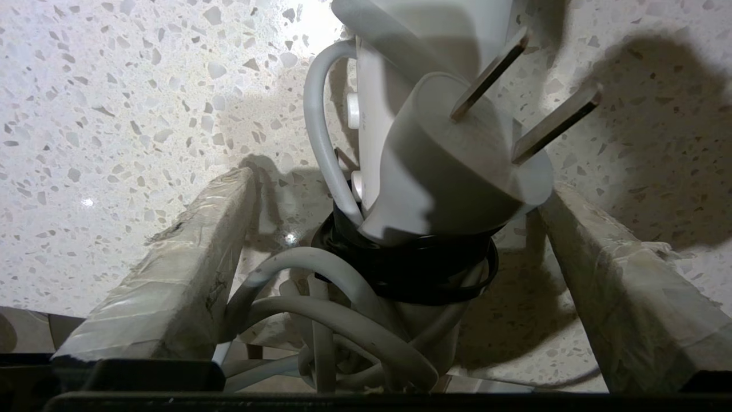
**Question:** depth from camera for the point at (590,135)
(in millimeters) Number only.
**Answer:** 125

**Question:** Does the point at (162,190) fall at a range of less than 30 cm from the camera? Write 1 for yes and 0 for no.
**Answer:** 1

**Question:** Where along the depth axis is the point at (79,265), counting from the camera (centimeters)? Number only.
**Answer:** 15.3

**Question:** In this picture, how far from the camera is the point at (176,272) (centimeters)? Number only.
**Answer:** 8.0

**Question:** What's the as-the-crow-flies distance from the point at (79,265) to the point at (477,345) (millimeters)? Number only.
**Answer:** 177

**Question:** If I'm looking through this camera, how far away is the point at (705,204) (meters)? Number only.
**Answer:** 0.135

